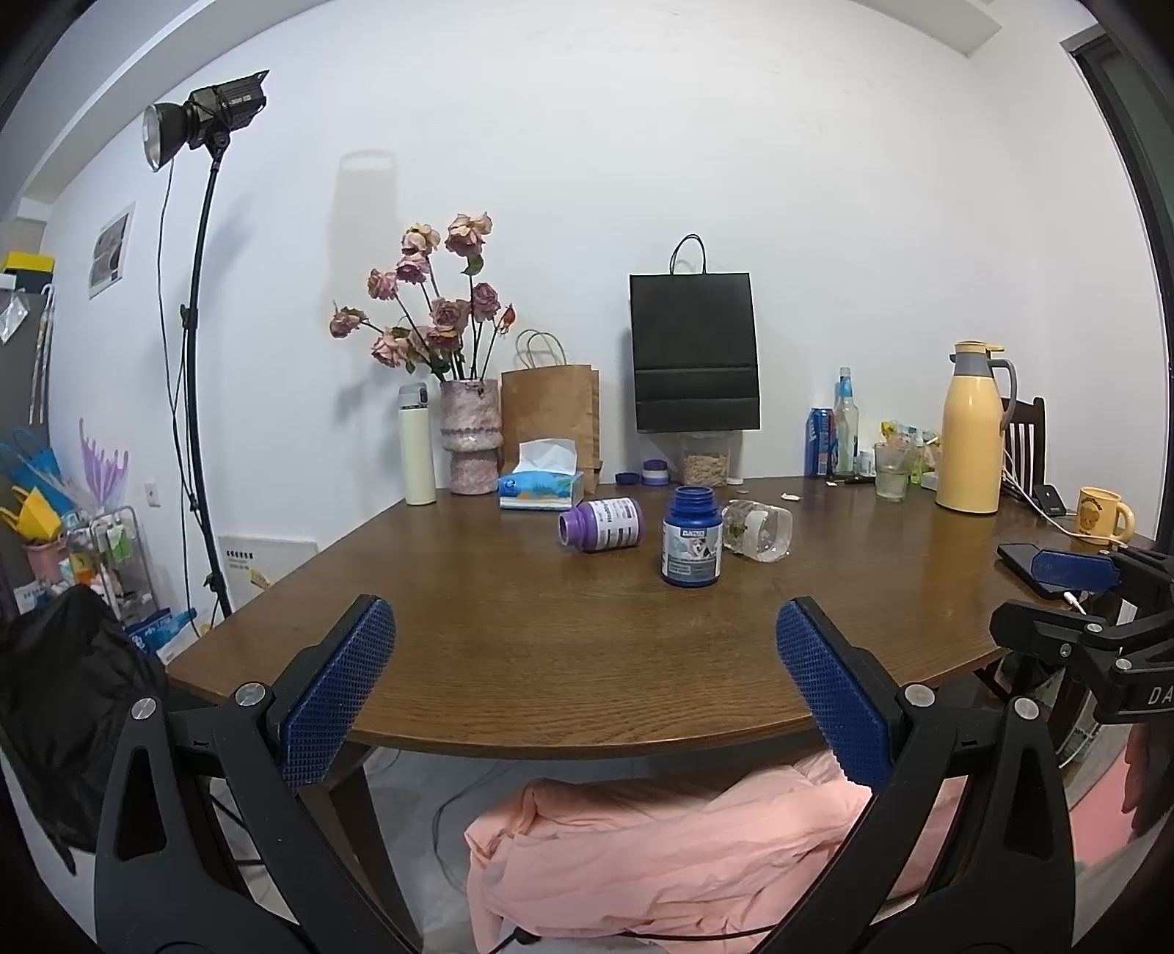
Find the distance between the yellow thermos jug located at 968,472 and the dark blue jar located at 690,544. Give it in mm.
586 millimetres or so.

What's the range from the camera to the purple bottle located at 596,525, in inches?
Close to 21.5 inches.

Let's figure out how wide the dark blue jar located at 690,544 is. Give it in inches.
roughly 2.3 inches

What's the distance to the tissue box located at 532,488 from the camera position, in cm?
About 77.5 centimetres from the camera.

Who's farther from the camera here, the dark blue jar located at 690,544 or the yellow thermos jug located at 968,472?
The yellow thermos jug is further.

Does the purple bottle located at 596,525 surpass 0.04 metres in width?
Yes

